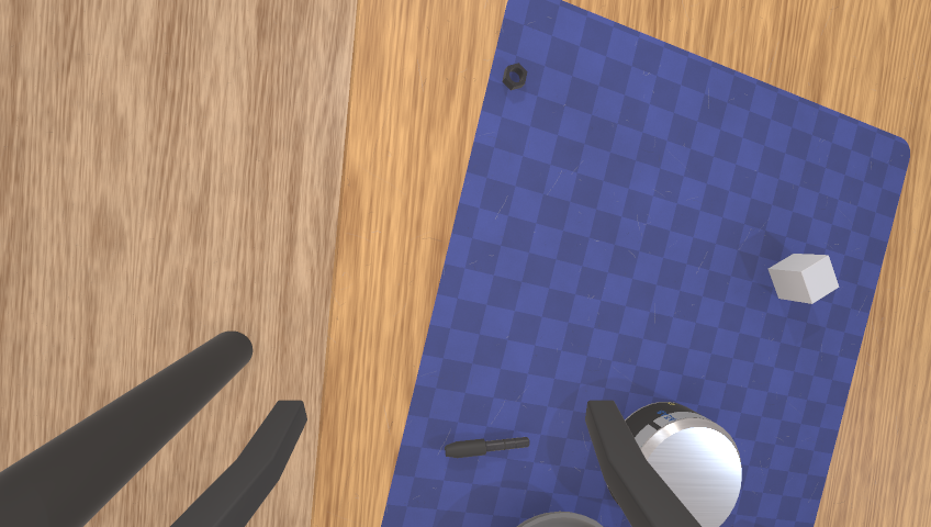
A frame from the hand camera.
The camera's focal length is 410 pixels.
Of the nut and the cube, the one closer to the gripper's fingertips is the nut.
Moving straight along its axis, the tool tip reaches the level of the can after 3.3 in.
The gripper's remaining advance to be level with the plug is 3.2 in.
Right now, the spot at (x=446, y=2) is 9.1 in from the gripper tips.
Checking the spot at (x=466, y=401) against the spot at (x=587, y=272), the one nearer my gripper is the spot at (x=466, y=401).
